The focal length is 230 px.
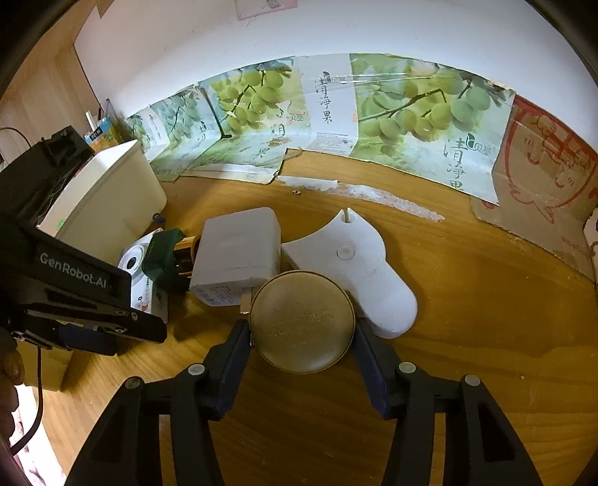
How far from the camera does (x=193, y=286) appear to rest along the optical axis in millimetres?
126

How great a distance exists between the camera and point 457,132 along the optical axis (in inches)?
6.29

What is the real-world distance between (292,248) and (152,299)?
0.352ft

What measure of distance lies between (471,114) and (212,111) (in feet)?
1.07

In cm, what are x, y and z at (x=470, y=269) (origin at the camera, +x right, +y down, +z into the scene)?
(11.6, 0.3, 12.9)

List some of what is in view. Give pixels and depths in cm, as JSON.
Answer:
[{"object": "white charger", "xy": [239, 254], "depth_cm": 13.1}, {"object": "round gold compact", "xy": [302, 322], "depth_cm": 10.5}]

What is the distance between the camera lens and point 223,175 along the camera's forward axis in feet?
0.77

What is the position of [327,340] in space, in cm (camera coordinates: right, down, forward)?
(1.2, 3.5, 10.2)

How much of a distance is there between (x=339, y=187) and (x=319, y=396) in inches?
6.36

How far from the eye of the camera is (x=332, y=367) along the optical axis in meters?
0.12

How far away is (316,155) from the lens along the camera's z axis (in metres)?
0.23

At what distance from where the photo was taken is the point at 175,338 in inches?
5.53

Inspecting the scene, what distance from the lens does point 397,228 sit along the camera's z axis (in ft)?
0.52

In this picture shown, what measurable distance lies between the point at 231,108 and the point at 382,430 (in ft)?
1.21

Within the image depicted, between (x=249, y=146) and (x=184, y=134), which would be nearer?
(x=249, y=146)

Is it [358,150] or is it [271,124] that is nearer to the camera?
[358,150]

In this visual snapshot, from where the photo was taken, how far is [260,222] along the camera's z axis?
0.463ft

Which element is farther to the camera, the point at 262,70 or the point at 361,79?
the point at 262,70
